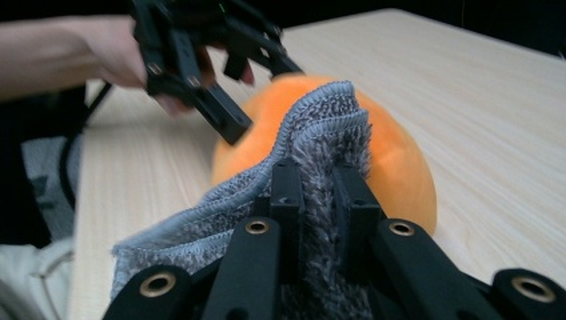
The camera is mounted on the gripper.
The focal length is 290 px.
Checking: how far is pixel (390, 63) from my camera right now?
It's roughly 0.412 m from the lens.

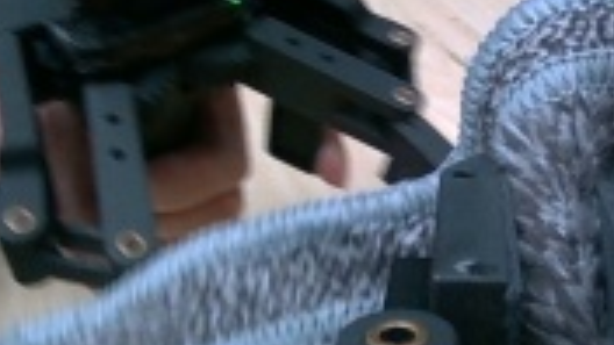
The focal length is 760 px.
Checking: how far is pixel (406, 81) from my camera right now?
It's roughly 0.214 m from the lens.

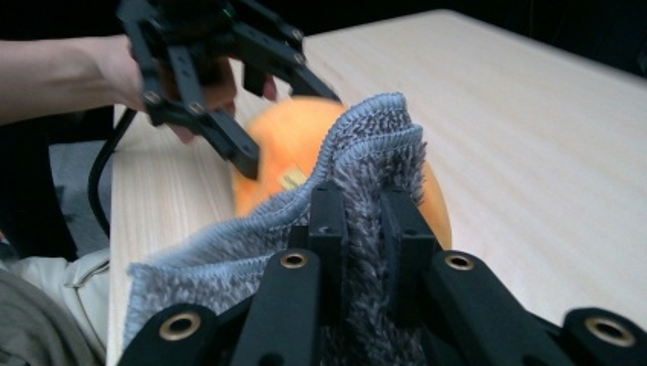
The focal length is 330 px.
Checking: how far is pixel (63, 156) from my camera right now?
It's roughly 1.463 m from the lens.

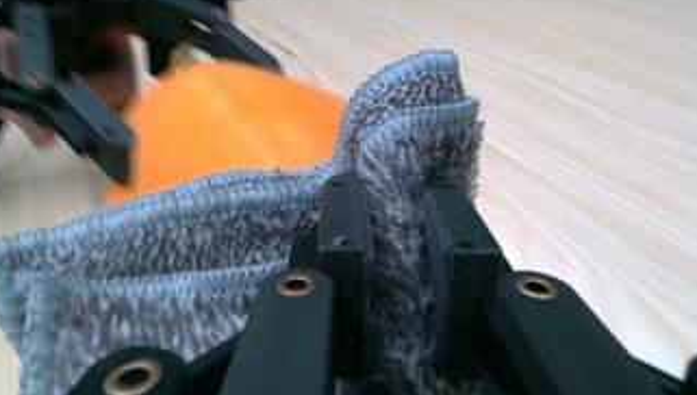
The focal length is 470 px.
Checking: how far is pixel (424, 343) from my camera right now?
It's roughly 0.087 m from the lens.

